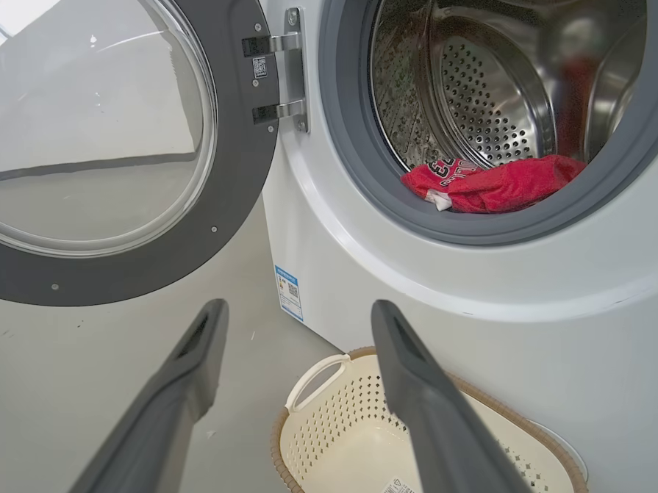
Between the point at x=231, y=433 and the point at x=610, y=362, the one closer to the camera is the point at x=610, y=362.
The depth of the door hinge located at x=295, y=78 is 18.9 inches.
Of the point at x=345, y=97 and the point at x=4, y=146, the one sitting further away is the point at x=345, y=97.
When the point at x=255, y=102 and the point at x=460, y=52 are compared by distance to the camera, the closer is the point at x=255, y=102.
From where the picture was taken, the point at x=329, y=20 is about 16.6 inches away.
